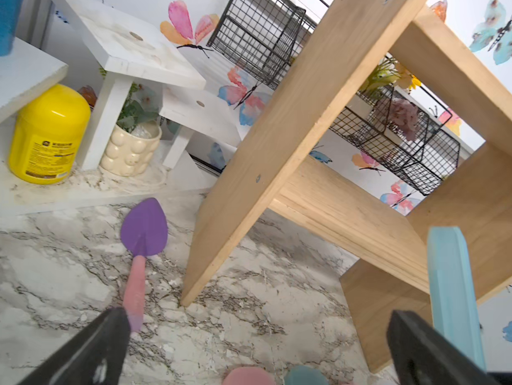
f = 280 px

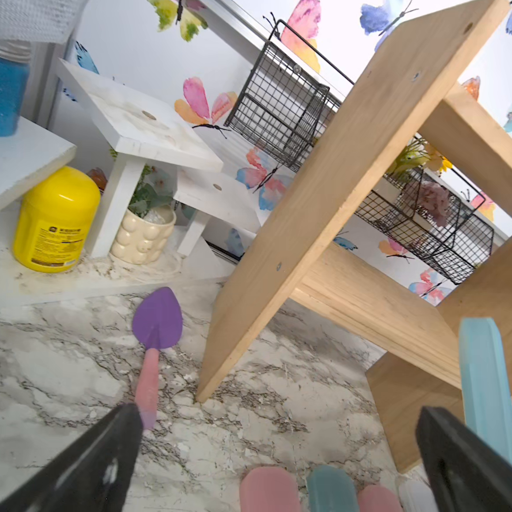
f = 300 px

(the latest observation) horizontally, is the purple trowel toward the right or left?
left
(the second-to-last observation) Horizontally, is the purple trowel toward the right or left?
left
